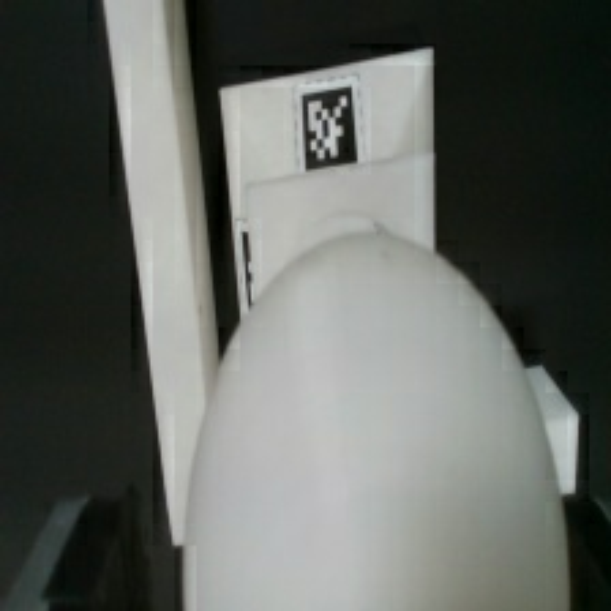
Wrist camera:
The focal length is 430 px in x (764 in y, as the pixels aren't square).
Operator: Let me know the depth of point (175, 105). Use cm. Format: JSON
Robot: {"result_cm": 15.8}
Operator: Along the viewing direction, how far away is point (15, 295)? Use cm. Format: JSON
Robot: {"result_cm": 19.6}
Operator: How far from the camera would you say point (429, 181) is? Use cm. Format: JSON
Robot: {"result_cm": 12.8}
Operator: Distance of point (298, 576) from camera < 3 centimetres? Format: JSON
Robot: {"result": false}
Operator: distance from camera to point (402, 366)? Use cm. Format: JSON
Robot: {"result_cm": 6.3}
